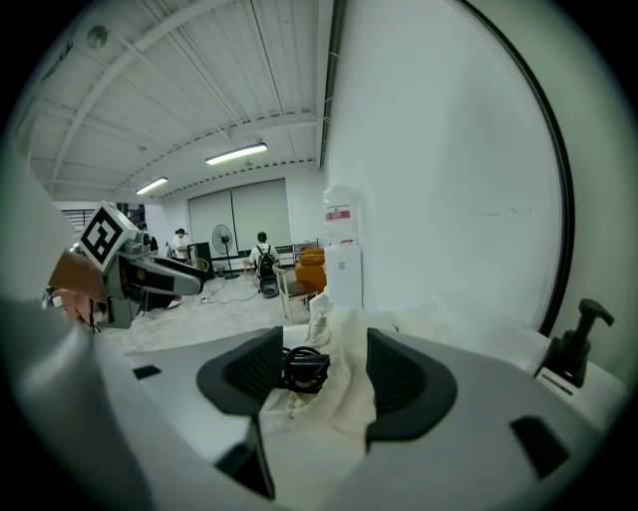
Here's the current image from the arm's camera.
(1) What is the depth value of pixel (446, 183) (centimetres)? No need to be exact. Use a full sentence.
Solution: From the lens, pixel (446, 183) is about 31 cm away.
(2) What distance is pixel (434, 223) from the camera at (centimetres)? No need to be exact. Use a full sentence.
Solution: Relative to the camera, pixel (434, 223) sits at a depth of 39 cm.
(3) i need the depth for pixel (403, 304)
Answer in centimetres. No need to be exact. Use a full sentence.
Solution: Seen from the camera, pixel (403, 304) lies at a depth of 61 cm.
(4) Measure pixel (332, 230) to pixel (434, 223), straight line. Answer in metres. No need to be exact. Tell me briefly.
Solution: Straight-line distance, pixel (332, 230) to pixel (434, 223): 0.88 m.
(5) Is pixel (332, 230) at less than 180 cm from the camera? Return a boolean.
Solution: true
